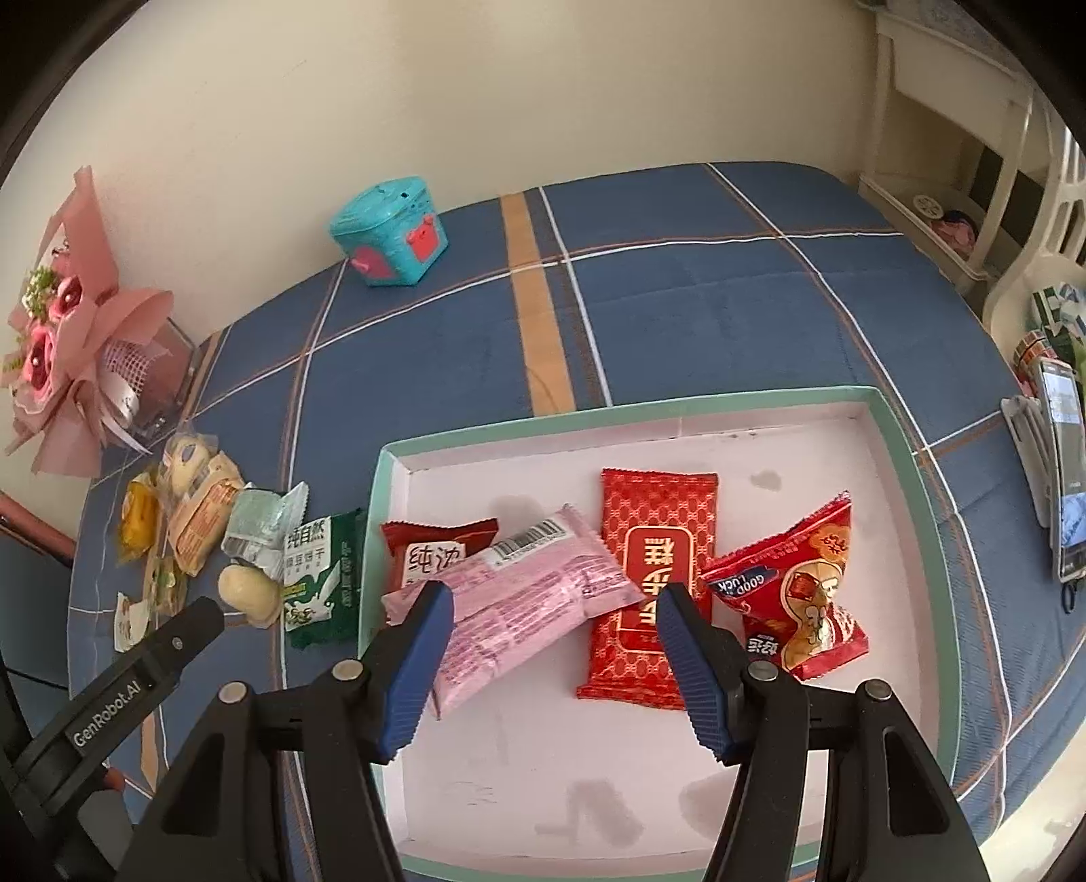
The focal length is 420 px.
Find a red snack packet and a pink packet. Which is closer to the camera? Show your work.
Red snack packet: at (782, 580), depth: about 13.6 cm
Pink packet: at (552, 577), depth: about 16.5 cm
Comparison: 13.6 < 16.5
Answer: red snack packet
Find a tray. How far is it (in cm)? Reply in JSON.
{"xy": [537, 782], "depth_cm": 16.2}
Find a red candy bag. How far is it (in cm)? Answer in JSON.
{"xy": [420, 549], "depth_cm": 19.7}
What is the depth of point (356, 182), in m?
0.33
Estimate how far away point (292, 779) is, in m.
0.18
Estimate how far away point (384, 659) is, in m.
0.08
